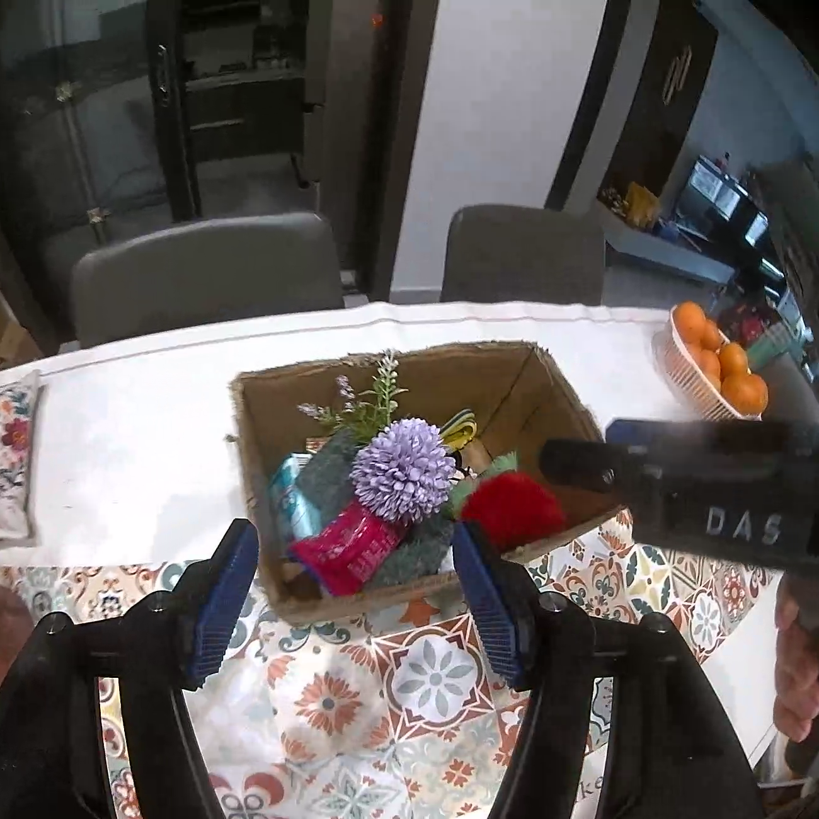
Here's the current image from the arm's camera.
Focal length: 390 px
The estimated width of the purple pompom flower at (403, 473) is 2.3 in.
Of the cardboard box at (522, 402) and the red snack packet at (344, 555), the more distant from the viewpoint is the cardboard box.
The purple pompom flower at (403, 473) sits 8.6 in from the camera.
